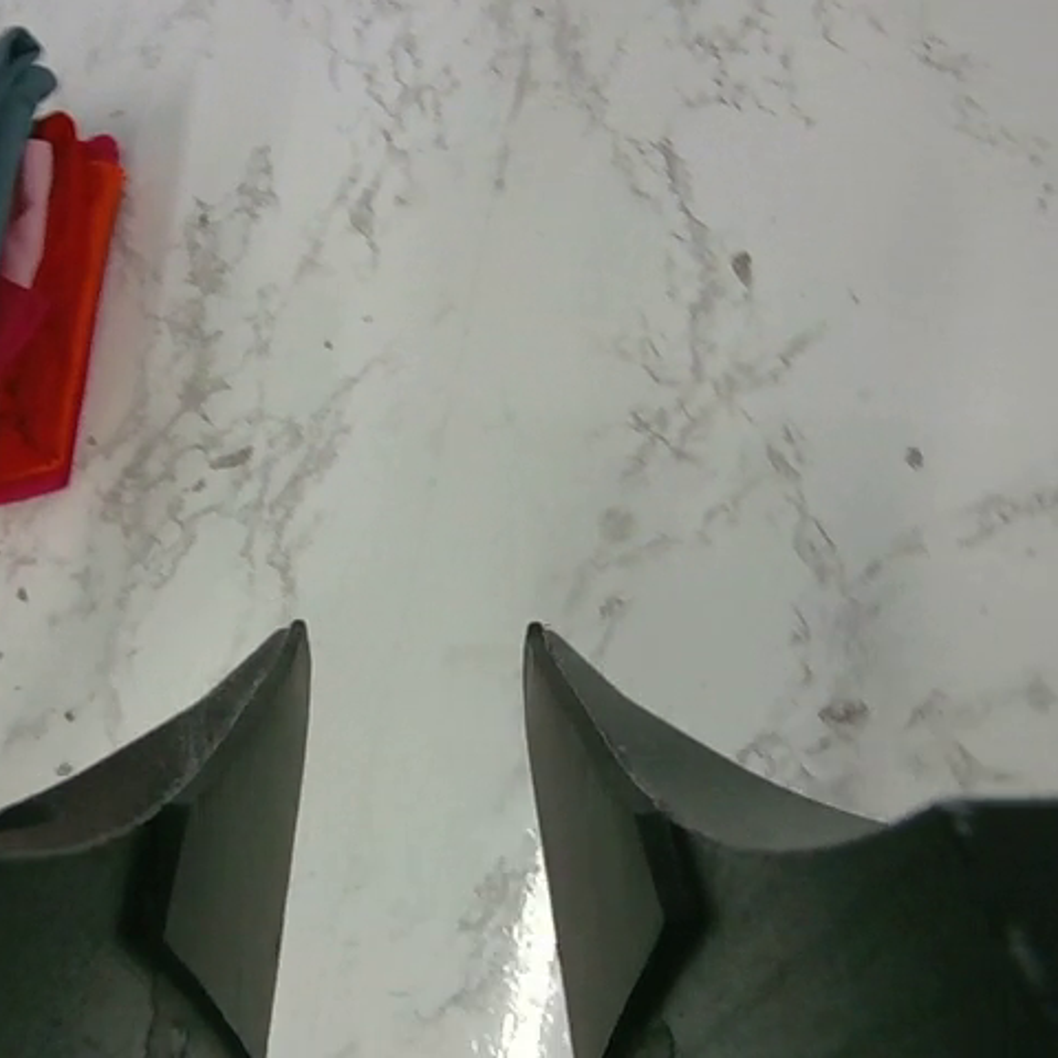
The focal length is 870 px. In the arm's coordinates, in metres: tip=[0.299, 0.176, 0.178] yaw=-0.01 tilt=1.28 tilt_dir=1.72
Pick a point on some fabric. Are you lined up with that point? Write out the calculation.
Fabric: pixel (45, 384)
Where the gripper would land, going straight down: (655, 753)
Offset right in the picture ≈ -0.296 m
Offset up in the picture ≈ 0.208 m
Picture right, in the arm's axes = (cos(yaw), sin(yaw)) = (cos(-0.01), sin(-0.01)) = (1.000, -0.010)
Picture up, in the arm's axes = (-sin(yaw), cos(yaw)) = (0.010, 1.000)
Move = offset right × picture right + offset up × picture up = -0.296 × (1.000, -0.010) + 0.208 × (0.010, 1.000) = (-0.294, 0.211) m
Goal = tip + move = (0.299, 0.176) + (-0.294, 0.211) = (0.005, 0.387) m
Distance to move = √((-0.294)² + 0.211²) = 0.362 m
Lined up (within 0.02 m)? 0.362 ≥ 0.02, so no
